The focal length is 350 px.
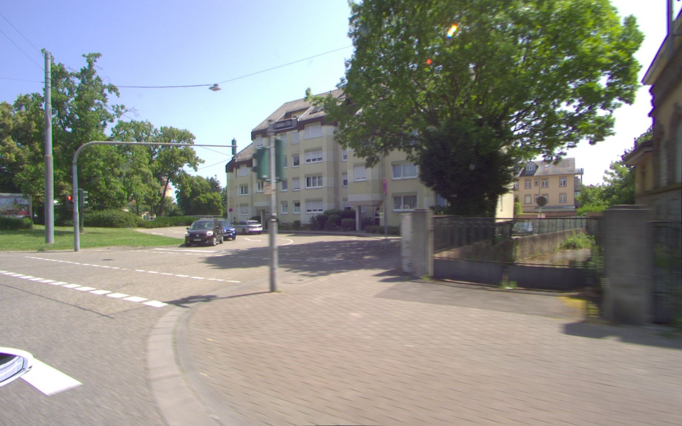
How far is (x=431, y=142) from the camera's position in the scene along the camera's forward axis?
14.7 meters

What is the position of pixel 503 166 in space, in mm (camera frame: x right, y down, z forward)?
(7754, -2435, 16727)

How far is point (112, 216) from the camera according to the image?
51457 mm

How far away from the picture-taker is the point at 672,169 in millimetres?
11360

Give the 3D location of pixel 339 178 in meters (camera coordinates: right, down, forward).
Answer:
(-0.21, -4.36, 38.54)

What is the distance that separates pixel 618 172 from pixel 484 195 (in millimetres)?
40699

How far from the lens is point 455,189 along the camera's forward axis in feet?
46.5

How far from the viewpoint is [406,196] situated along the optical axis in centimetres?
3065

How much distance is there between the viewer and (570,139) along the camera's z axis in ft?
52.4

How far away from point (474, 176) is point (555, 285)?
25.2ft

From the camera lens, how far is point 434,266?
316 inches

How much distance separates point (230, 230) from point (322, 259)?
16.5 metres

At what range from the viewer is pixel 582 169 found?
7731 centimetres

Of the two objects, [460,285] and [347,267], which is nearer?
[460,285]

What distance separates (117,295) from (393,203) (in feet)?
85.1

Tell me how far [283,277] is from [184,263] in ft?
17.2

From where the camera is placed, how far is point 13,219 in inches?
1311

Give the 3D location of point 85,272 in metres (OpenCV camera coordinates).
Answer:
(-7.66, 1.53, 10.41)

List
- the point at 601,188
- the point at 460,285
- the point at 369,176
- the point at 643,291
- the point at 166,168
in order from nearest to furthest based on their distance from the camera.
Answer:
the point at 643,291 → the point at 460,285 → the point at 369,176 → the point at 601,188 → the point at 166,168

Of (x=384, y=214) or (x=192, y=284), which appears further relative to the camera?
(x=384, y=214)

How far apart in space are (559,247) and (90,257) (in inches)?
1091

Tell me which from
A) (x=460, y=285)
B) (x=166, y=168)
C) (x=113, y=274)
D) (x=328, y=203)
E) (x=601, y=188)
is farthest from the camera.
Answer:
(x=166, y=168)

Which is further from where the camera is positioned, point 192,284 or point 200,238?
point 200,238
